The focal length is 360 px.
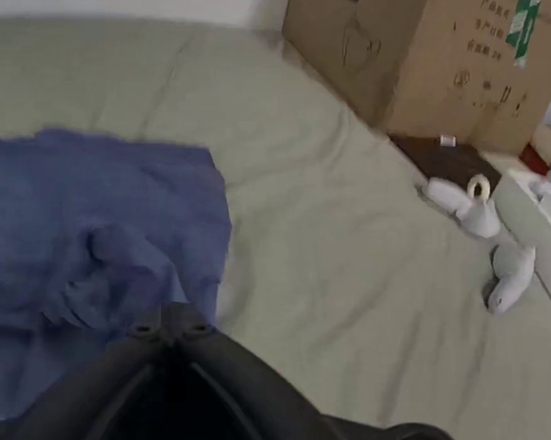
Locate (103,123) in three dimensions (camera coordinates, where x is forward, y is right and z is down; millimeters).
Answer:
(384, -205, -116)

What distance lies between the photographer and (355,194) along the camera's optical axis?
0.445m

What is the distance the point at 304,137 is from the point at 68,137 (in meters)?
0.318

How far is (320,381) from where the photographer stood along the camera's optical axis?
0.853 ft

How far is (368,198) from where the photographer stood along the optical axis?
449 mm

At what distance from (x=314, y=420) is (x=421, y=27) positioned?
606 millimetres

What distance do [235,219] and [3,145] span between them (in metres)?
0.261

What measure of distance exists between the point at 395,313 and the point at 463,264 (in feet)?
0.507

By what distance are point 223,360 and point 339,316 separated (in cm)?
24.1

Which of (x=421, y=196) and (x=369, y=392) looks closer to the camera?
(x=369, y=392)

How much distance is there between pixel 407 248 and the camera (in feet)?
1.329

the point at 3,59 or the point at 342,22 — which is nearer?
the point at 3,59

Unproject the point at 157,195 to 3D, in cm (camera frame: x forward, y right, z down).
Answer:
(31.6, -10.8, -2.1)

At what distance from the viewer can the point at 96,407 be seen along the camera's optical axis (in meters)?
0.062

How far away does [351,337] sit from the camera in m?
0.297

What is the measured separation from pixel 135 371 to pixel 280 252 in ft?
0.866

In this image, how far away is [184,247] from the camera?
0.290 m

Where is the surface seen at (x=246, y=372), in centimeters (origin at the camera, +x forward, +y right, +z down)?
(8.0, -0.5, 3.6)

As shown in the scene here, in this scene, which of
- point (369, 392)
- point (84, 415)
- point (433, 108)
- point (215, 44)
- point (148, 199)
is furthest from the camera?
point (215, 44)

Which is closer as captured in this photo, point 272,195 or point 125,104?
point 272,195

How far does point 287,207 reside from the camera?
0.385m

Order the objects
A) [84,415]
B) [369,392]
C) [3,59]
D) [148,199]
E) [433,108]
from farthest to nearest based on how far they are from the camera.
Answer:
[433,108]
[3,59]
[148,199]
[369,392]
[84,415]

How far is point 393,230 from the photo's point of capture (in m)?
0.419
